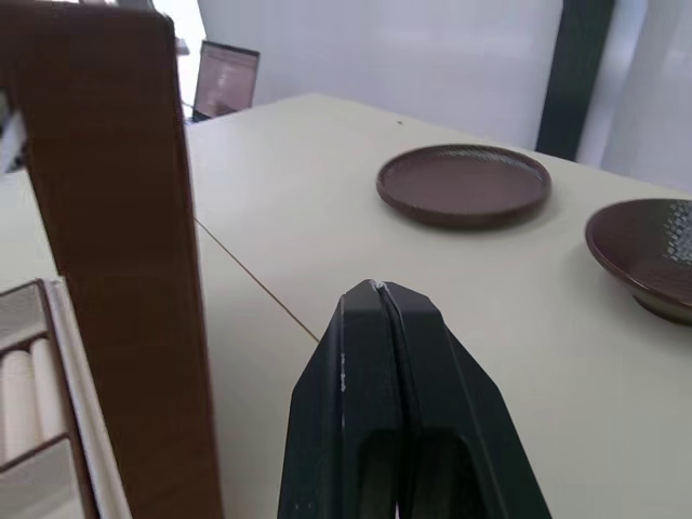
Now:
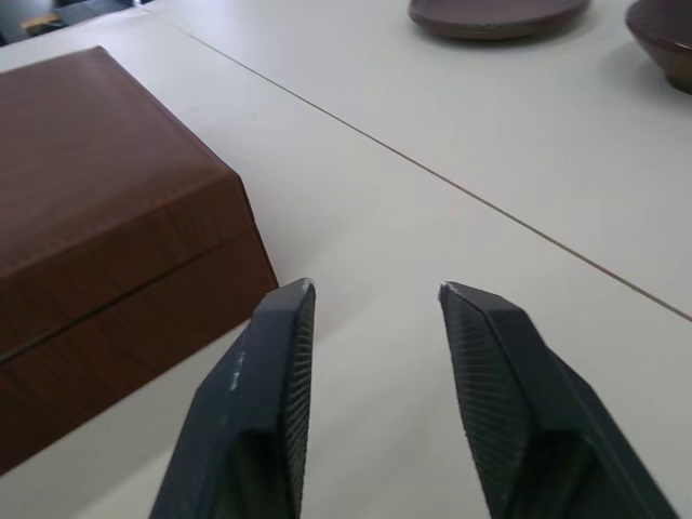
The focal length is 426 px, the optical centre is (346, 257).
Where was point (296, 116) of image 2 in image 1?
[250, 308]
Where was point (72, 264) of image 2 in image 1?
out of view
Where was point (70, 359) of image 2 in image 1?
out of view
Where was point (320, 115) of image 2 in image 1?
[275, 309]
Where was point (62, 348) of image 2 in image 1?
out of view
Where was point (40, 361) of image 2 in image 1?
out of view
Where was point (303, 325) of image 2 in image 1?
on the gripper
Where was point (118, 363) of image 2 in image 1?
out of view
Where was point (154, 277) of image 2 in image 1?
out of view
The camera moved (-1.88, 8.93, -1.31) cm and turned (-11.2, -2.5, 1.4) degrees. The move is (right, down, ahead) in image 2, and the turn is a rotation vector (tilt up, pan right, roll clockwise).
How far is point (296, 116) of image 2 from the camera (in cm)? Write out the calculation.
Match in image 1: (250, 308)
Lens distortion: small
Without the rotation = (250, 308) rotated by (11.2, 2.5, -1.4) degrees = (270, 226)
Shift in y = 226 - 116 = 110 px
Pixels from centre = 226 - 257 = -31 px
Depth = (focal length * move down - pixels from centre * move ahead) / shift = (426 * 8.93 - (-31) * (-1.31)) / 110 = (3804.18 - 40.61) / 110 = 3763.57 / 110 = 34.2 cm
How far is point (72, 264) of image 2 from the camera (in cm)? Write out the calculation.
Match in image 1: out of view, so can't triangulate
Estimated depth: about 14.5 cm
